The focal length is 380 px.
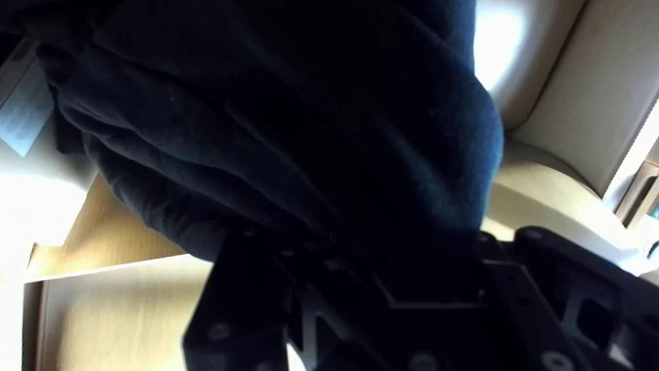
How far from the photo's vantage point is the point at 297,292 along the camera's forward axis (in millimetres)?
105

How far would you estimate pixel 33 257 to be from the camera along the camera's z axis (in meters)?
0.450

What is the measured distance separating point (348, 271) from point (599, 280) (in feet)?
0.229

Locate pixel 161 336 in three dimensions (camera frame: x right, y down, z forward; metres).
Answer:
(-0.206, 0.183, 0.458)

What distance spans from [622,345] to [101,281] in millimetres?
536

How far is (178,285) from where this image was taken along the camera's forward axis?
501 mm

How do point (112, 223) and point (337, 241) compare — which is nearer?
point (337, 241)

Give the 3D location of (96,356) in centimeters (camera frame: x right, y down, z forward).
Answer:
(-26.8, 19.5, 43.1)

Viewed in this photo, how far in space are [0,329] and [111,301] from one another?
106 mm

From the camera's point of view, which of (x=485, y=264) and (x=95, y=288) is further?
(x=95, y=288)

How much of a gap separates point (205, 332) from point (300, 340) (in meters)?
0.030

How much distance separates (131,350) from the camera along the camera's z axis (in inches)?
17.41

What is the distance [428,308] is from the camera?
3.73 inches

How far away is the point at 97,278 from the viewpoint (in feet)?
1.577

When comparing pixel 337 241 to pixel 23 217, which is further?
pixel 23 217

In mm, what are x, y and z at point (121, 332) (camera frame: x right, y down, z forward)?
(-251, 175, 451)

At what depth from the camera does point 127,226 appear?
1.669 ft

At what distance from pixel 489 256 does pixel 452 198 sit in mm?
24

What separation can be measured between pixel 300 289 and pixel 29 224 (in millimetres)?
489

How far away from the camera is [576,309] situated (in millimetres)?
113

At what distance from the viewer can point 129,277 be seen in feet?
1.610
